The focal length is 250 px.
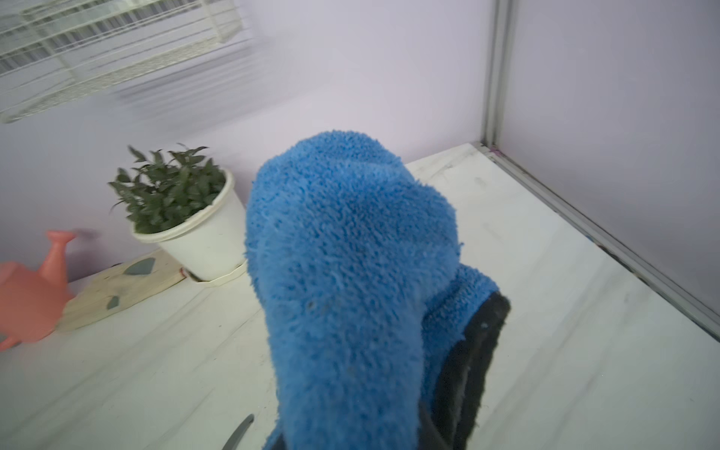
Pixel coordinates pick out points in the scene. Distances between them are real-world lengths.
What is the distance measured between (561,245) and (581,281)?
0.057 meters

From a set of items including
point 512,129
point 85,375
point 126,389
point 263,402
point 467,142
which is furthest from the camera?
point 467,142

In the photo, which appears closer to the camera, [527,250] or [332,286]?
[332,286]

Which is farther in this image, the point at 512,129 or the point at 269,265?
the point at 512,129

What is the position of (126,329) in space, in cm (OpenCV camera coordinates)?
(-40.4, 18.1, 44.4)

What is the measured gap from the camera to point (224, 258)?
43.6cm

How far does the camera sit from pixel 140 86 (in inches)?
16.66

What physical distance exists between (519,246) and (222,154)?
56.0 centimetres

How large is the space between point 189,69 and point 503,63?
58.4 cm

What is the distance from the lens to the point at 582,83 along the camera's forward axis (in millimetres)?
375

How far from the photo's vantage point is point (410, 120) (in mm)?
558

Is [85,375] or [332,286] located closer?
[332,286]

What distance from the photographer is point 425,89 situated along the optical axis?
0.526 meters

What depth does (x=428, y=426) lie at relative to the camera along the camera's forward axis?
0.064 m

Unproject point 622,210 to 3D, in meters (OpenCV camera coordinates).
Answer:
(0.394, -0.013, 0.370)

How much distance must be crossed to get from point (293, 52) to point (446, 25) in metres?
0.287

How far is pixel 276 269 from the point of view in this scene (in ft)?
0.216

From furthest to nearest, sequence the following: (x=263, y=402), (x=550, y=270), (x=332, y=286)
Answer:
(x=550, y=270)
(x=263, y=402)
(x=332, y=286)

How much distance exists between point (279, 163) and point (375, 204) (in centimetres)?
3.9

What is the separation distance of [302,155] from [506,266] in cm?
36.7

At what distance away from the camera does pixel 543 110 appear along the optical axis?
1.490 ft

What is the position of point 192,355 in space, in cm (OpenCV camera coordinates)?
(-24.5, 19.0, 37.9)

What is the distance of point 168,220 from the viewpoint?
0.373 m
